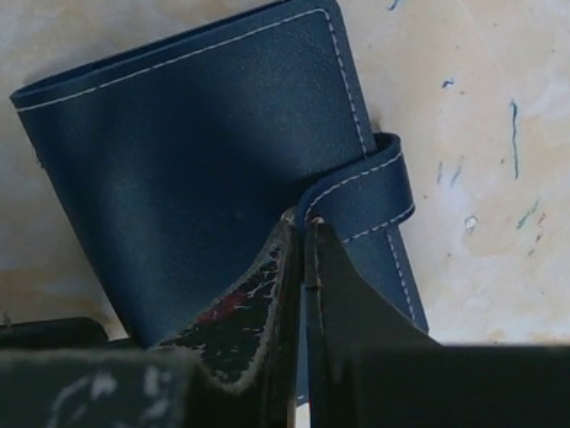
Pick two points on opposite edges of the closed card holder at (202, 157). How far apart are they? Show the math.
Actual size ≈ 8.4 cm
Edges: (86, 254), (401, 149)
Size in pixels = √((401 − 86)² + (254 − 149)²) = 332 px
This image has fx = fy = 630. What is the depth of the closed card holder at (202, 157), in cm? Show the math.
Distance from the camera = focal length × actual size ÷ size in pixels = 630 × 8.4 ÷ 332 = 15.9 cm
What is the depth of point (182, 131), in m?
0.152
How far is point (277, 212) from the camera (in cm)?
16.2
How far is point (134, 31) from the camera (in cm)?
15.0
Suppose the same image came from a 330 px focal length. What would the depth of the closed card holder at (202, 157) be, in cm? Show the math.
Distance from the camera = focal length × actual size ÷ size in pixels = 330 × 8.4 ÷ 332 = 8.3 cm
